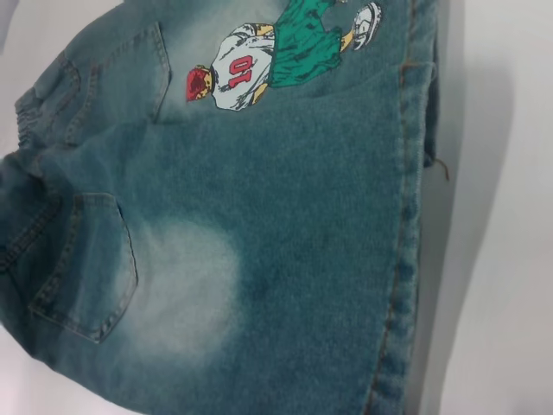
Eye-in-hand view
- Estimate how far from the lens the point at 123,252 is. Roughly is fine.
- 40 cm
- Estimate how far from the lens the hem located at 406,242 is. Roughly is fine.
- 23 cm
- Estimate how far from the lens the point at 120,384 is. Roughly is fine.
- 37 cm
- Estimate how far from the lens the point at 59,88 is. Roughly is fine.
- 54 cm
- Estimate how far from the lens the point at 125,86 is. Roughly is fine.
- 46 cm
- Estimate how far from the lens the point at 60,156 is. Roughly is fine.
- 47 cm
